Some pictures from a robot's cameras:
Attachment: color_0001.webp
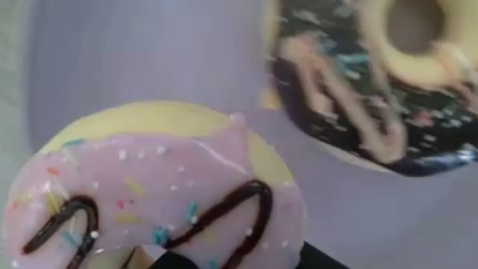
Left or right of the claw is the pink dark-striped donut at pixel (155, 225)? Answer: Left, that's it.
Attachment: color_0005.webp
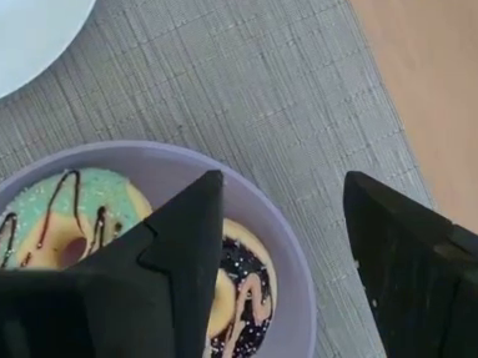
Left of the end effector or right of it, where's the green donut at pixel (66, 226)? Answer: Left for the green donut at pixel (66, 226).
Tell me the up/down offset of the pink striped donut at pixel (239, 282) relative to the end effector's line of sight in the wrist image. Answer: Should be 8.4 cm down.
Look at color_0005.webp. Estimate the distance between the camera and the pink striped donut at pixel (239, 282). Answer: Close to 20.0 cm.
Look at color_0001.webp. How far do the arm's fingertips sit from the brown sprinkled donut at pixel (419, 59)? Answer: Distance is 6.6 cm.
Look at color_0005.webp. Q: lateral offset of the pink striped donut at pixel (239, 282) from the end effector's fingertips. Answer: I'd say 1.5 cm left.
